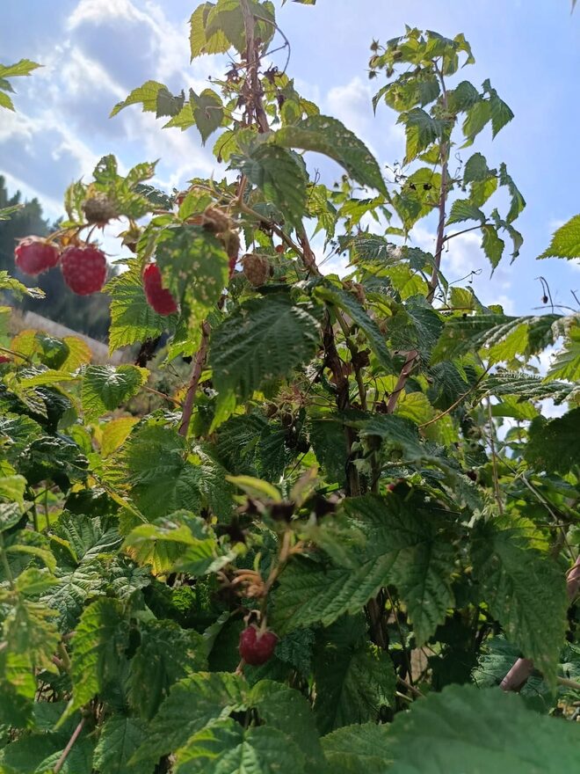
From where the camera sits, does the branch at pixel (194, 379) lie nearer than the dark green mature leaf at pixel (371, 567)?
no
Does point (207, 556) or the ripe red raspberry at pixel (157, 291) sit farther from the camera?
ripe red raspberry at pixel (157, 291)
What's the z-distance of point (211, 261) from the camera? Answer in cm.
33.2
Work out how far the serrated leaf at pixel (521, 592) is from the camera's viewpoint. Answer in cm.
34.4
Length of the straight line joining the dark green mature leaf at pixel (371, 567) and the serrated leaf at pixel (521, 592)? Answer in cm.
6.2
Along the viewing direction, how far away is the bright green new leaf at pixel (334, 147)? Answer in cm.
34.9
